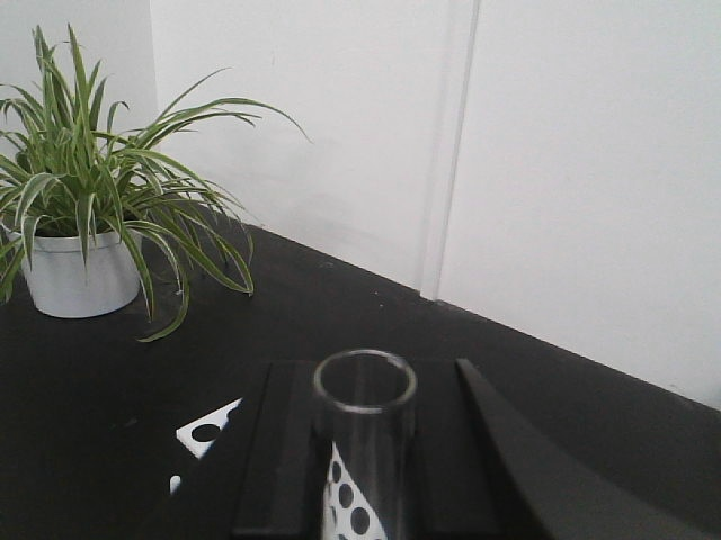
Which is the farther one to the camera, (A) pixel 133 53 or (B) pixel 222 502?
(A) pixel 133 53

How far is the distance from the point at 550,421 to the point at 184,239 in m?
0.573

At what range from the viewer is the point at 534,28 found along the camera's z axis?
27.41 inches

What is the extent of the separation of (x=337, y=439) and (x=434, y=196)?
77.4cm

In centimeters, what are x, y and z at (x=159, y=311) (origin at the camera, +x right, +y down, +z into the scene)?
(-28.6, 8.7, 80.4)

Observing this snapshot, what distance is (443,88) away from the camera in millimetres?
793

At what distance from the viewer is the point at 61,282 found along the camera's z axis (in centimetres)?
74.1

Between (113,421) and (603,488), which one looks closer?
(603,488)

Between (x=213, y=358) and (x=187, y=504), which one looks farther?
(x=213, y=358)

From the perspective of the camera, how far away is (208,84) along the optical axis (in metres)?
1.102

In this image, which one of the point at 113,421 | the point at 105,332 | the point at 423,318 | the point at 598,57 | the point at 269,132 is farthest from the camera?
the point at 269,132

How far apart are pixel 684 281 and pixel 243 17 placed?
81.2 cm

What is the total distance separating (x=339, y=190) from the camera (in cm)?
96.7

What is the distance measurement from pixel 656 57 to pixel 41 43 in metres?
0.777

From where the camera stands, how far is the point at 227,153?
3.689 feet

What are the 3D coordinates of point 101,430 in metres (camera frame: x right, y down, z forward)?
(-0.265, 0.186, 0.579)

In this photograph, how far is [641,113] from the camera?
2.131ft

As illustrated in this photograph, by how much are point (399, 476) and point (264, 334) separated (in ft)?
2.270

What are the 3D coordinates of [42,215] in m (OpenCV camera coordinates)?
(-0.393, -0.044, 0.698)

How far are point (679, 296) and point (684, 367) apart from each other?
9.5 centimetres

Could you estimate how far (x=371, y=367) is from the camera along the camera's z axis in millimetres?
110

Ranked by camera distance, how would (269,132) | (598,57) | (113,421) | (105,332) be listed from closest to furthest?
(113,421) < (598,57) < (105,332) < (269,132)

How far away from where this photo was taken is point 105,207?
27.42 inches
